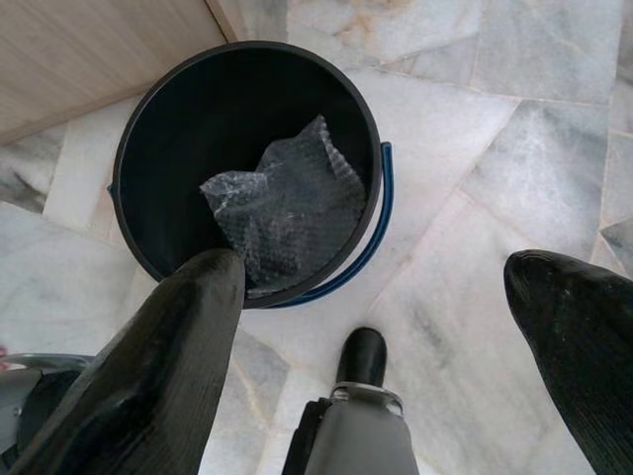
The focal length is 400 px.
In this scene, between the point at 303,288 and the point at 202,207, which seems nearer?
the point at 303,288

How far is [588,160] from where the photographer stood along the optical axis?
0.637 metres

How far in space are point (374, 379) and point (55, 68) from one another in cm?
65.8

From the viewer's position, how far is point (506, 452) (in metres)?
0.592

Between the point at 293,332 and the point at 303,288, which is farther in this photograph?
the point at 293,332

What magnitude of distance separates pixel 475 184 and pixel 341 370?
0.368m

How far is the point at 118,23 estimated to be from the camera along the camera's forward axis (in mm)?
534

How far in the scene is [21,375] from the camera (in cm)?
31.4

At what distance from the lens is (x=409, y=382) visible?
623 mm

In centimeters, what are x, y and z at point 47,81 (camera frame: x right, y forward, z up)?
(-40.8, 60.7, 24.2)

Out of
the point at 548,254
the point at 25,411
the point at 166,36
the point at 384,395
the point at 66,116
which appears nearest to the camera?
the point at 548,254

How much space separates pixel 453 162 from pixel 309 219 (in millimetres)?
258

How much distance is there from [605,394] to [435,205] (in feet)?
2.017

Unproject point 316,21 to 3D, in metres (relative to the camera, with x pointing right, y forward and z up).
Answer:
(0.000, 0.734, 0.403)

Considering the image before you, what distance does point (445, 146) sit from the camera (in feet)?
2.199

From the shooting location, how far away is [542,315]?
8.4 cm

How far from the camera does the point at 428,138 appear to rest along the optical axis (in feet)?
2.218

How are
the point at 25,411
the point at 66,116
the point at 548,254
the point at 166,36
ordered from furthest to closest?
the point at 66,116
the point at 166,36
the point at 25,411
the point at 548,254

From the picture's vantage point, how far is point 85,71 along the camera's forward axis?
1.991ft

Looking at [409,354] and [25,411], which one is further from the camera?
[409,354]

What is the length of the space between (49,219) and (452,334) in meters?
0.754

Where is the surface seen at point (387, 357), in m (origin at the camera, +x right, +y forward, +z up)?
(0.110, 0.633, -0.185)

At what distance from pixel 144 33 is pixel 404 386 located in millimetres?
645
